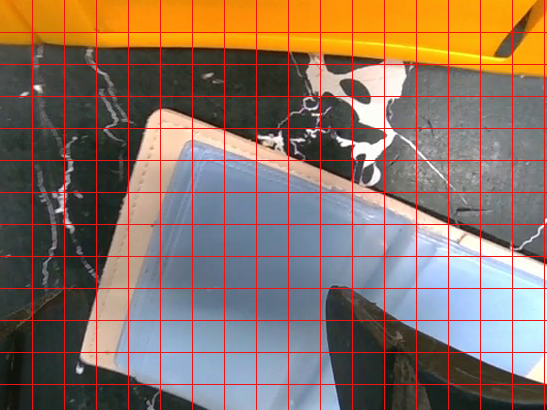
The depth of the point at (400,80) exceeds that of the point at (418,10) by 4.5 centimetres.
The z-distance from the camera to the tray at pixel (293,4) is 10.2 centimetres.
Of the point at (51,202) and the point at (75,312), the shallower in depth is the point at (75,312).
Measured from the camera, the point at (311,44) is 11.3 centimetres away.
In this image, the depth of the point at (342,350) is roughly 12.8 centimetres.
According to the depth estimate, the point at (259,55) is 14.6 centimetres from the camera.
